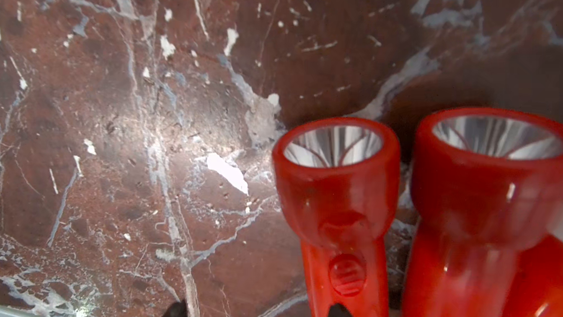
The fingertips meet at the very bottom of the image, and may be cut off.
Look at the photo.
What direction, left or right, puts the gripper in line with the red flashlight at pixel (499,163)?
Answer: right
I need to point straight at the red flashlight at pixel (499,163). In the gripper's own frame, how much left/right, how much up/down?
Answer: right by 7.2 cm and up by 4.8 cm
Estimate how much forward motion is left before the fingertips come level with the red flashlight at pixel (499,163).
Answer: ~1.1 cm
